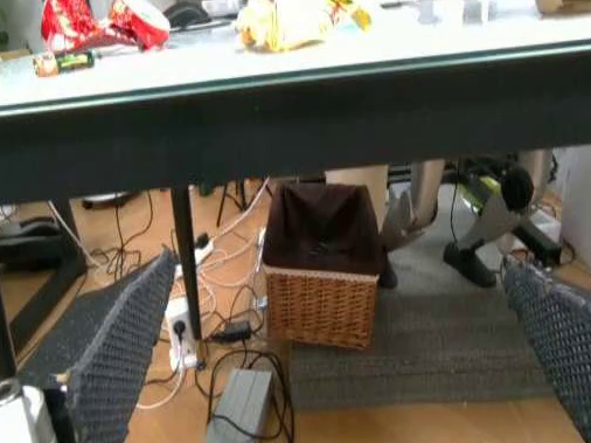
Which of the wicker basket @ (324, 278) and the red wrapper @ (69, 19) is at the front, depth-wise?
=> red wrapper
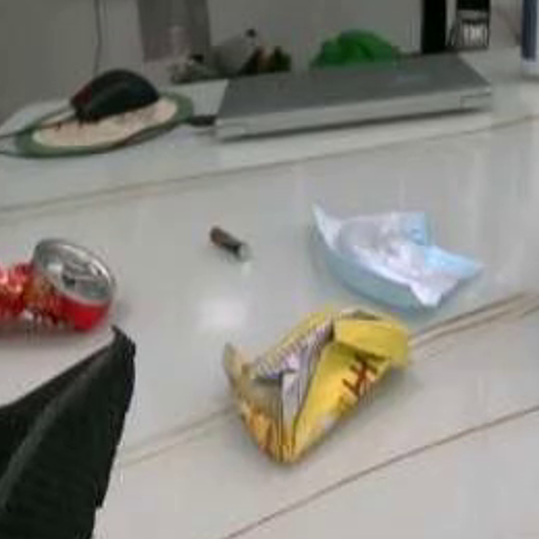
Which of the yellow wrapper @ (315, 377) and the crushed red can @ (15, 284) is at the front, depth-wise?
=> yellow wrapper
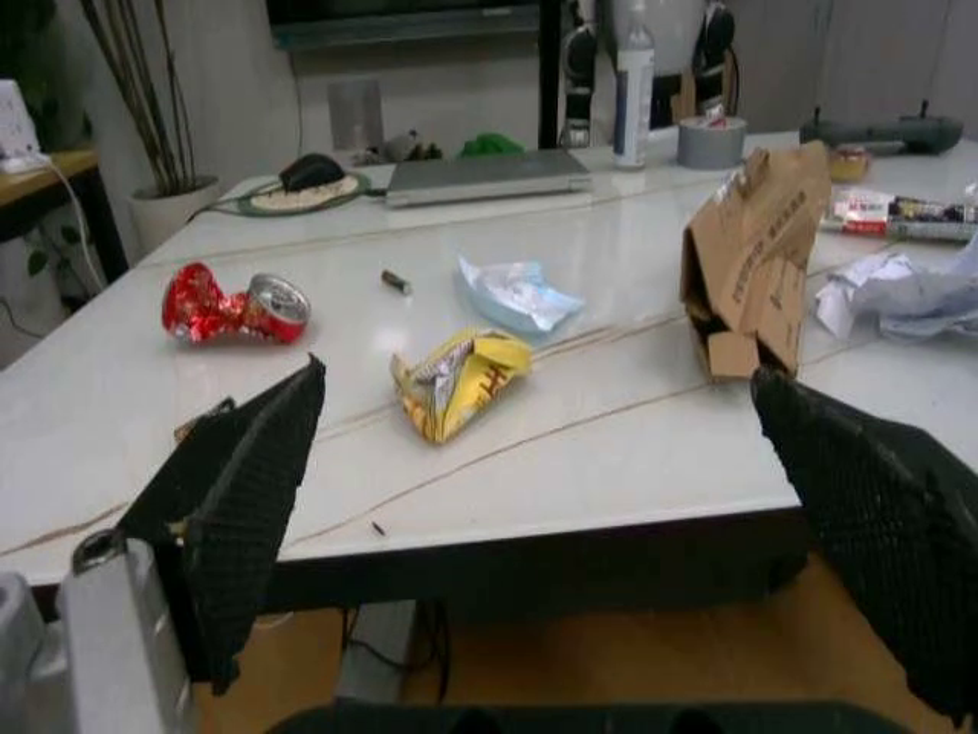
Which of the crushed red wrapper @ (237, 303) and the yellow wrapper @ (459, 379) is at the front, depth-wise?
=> yellow wrapper
